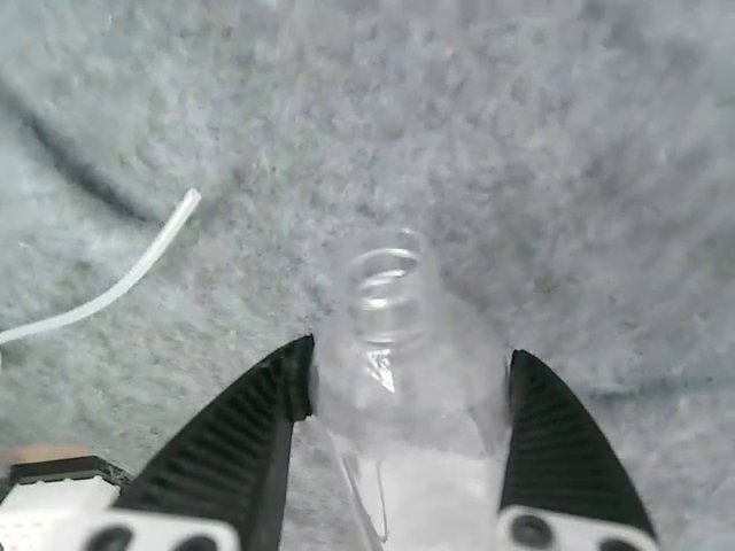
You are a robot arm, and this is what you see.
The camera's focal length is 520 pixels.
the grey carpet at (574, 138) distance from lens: 100 millimeters.
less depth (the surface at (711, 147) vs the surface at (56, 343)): The surface at (711, 147).
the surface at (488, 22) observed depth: 91 millimeters.
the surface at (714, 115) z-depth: 93 millimeters.
